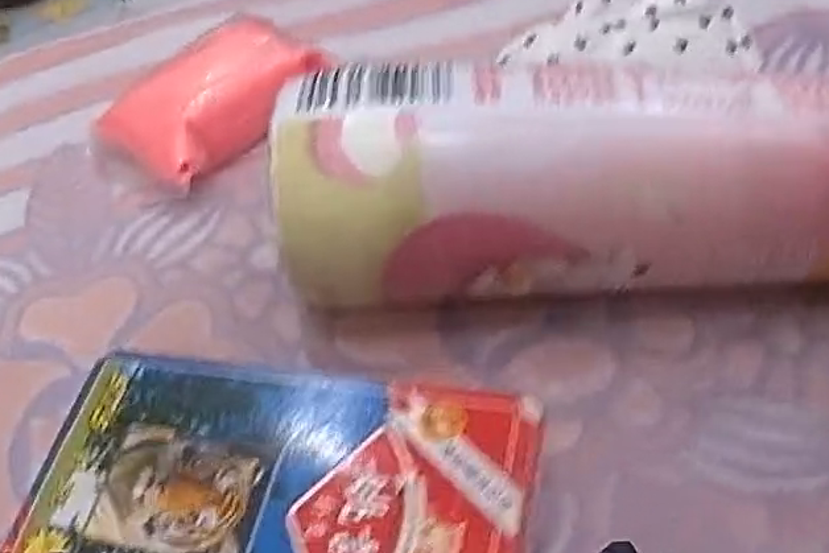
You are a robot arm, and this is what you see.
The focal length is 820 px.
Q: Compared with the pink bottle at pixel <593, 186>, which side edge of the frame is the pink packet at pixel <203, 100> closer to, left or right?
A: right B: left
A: B
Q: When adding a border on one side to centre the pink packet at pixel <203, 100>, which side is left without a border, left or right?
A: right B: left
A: A
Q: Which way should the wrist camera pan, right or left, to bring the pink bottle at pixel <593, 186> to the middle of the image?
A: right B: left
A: A
